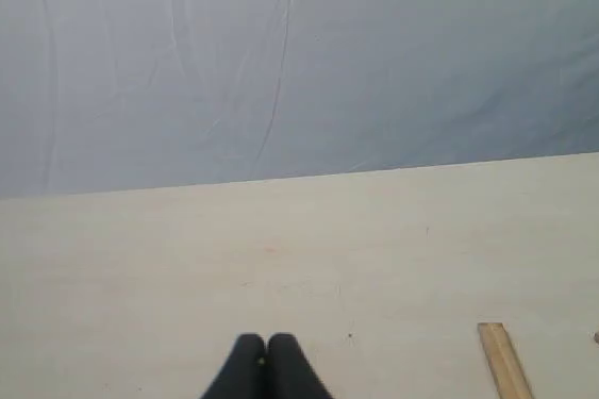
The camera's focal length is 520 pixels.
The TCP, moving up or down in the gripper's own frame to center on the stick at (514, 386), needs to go 15.0 cm down.
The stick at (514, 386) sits 29.8 cm from the gripper's fingertips.
